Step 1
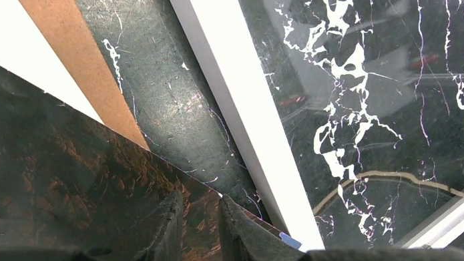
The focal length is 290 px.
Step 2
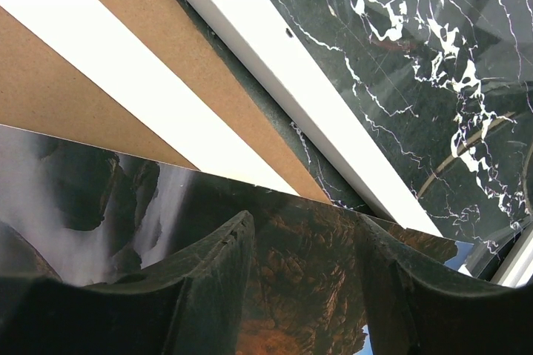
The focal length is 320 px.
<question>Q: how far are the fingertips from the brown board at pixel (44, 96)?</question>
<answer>The gap between the jaw tips and the brown board at pixel (44, 96) is about 11.3cm.</answer>
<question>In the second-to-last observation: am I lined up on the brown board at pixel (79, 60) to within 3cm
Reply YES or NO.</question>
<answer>NO</answer>
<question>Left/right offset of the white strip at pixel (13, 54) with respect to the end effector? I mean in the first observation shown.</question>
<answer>The left-right offset of the white strip at pixel (13, 54) with respect to the end effector is 7.6cm left.</answer>
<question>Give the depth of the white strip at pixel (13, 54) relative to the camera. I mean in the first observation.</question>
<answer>The white strip at pixel (13, 54) sits 11.7cm from the camera.</answer>
